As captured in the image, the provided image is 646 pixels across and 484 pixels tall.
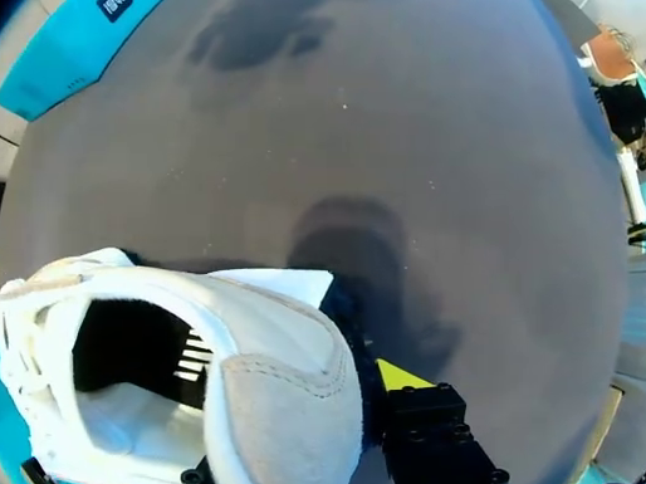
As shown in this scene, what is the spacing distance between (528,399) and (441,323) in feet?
0.36

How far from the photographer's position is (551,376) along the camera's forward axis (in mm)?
130

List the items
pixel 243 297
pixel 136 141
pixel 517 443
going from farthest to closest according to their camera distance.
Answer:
pixel 136 141, pixel 517 443, pixel 243 297

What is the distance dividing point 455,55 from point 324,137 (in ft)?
0.50

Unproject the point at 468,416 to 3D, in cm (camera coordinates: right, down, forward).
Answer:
(9.8, 11.9, 13.3)

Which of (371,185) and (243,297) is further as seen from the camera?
(371,185)

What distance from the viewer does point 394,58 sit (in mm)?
173

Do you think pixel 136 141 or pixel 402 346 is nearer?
pixel 402 346

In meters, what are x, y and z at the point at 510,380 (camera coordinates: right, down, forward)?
(0.131, 0.096, 0.134)

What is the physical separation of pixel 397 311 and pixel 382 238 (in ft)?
0.14

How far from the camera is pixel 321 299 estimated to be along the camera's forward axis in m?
0.11

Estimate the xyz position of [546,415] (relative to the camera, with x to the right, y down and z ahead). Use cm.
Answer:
(18.3, 14.2, 12.4)

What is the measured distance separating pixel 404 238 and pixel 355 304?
4.9 cm

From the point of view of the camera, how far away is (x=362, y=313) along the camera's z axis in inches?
5.80

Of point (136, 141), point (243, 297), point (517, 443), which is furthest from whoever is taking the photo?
point (136, 141)

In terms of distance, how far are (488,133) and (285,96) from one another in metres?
0.15

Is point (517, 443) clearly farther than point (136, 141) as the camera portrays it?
No

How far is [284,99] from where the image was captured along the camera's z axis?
171mm

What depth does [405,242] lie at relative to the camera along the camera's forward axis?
0.499 feet

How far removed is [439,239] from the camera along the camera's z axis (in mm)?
151

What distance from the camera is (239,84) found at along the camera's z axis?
0.18 meters

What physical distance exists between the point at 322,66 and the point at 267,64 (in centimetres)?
4.5

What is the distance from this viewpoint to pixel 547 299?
0.14 meters
